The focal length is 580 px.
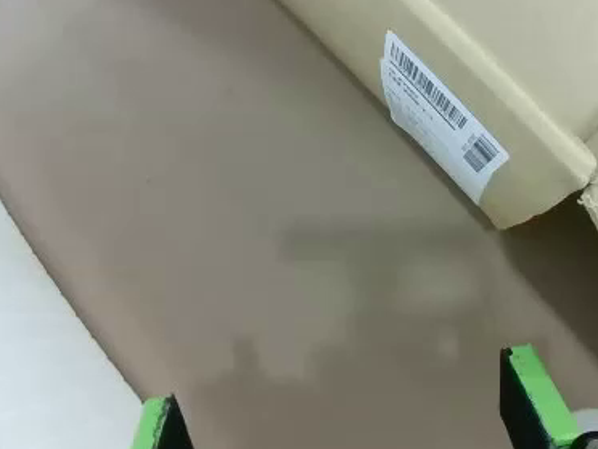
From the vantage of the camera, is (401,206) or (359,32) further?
(401,206)

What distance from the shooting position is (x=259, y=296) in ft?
0.84

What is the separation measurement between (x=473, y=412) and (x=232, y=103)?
176 millimetres

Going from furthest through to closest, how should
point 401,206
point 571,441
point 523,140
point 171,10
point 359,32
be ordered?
point 171,10
point 401,206
point 359,32
point 523,140
point 571,441

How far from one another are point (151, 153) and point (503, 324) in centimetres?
17.8

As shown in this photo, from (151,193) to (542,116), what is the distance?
191 millimetres

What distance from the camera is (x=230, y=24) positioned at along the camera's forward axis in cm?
26.9

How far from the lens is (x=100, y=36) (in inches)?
11.03

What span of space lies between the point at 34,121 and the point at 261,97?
123 mm

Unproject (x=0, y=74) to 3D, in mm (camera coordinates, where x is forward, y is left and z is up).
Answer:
(289, 166, 82)

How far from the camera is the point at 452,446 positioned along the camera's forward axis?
238 mm

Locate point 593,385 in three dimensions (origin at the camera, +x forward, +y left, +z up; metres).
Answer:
(0.230, -0.130, -0.072)

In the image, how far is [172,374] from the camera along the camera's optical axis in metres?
0.26

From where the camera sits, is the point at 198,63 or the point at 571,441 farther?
the point at 198,63

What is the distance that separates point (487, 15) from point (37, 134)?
0.23 meters

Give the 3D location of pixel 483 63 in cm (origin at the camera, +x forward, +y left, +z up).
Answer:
(12.6, -4.2, 3.7)

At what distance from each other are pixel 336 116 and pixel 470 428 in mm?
150

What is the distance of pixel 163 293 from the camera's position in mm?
263

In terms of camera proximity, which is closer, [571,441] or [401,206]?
[571,441]

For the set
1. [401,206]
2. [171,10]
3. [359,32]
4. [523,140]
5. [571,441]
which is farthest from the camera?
[171,10]

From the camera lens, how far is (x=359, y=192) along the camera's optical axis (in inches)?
9.96

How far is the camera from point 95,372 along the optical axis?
0.790 ft

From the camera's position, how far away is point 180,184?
266 millimetres
